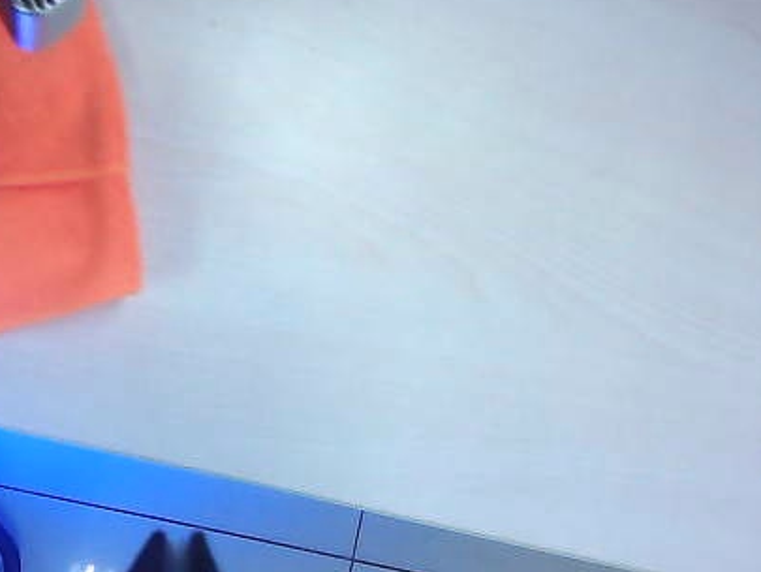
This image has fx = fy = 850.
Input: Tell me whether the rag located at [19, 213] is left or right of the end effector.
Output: Left.
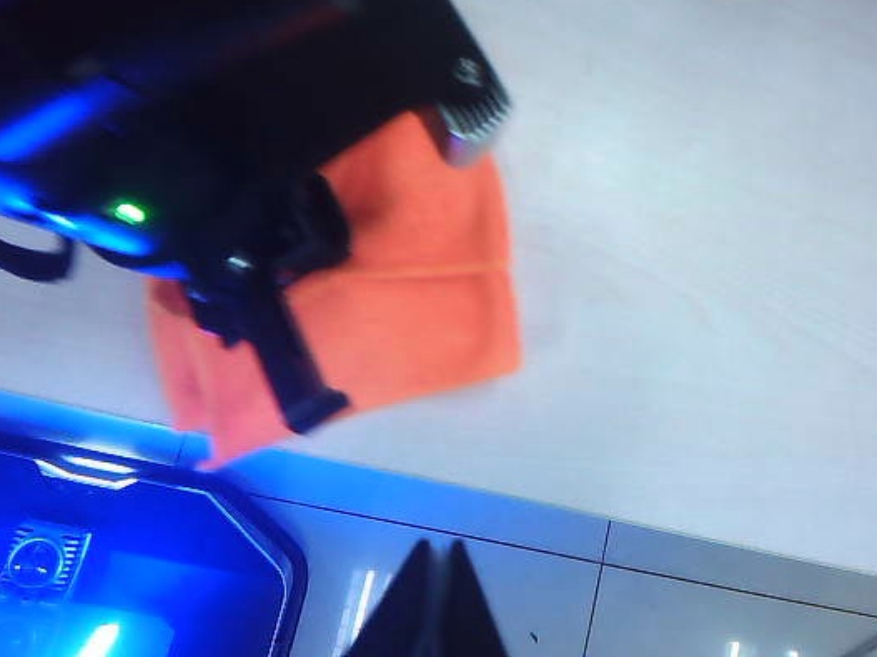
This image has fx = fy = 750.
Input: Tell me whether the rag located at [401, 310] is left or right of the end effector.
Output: Left.
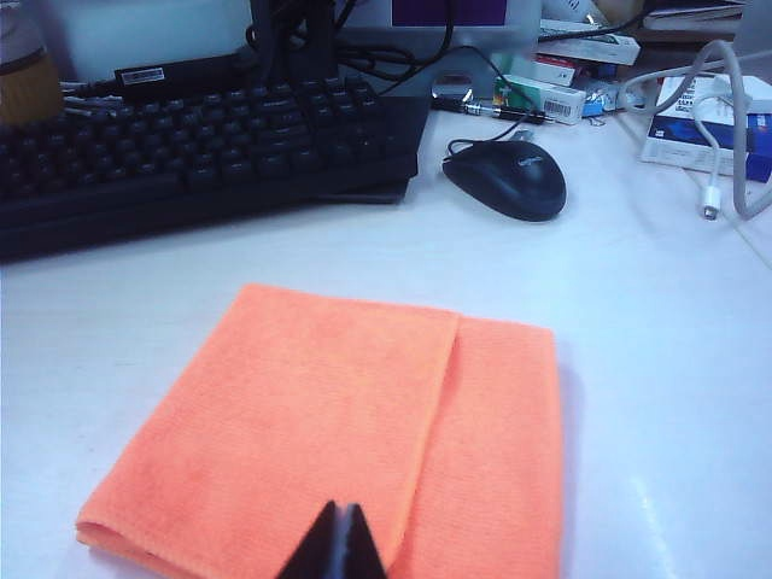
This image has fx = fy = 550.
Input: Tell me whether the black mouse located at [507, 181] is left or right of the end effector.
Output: Right.
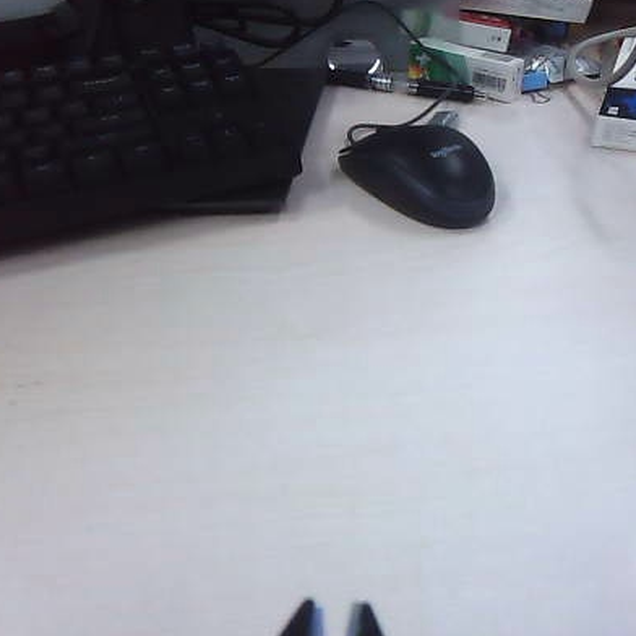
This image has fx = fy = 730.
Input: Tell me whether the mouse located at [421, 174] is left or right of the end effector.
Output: Right.
